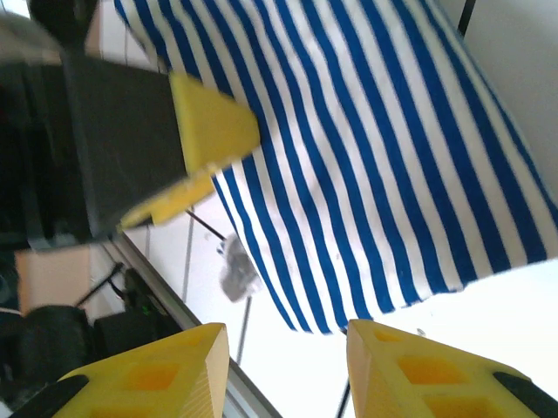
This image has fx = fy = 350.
1. closer to camera: pixel [485, 404] or pixel [510, 229]?
pixel [485, 404]
2. What's the camera depth reading for pixel [392, 47], in centimetres?
around 12.0 cm
3. Say how much deeper pixel [111, 40] sits than pixel [441, 188]. In centimetres, please.
around 33.1 cm
4. Quick check: how far is pixel [309, 70] from pixel [510, 229], in centimetres?
around 9.4 cm
5. Which is nearer in depth, pixel [309, 70] or pixel [148, 136]?
pixel [148, 136]
6. how far is pixel [111, 40] from pixel [485, 404] in real life
In centimetres, please.
around 53.9 cm
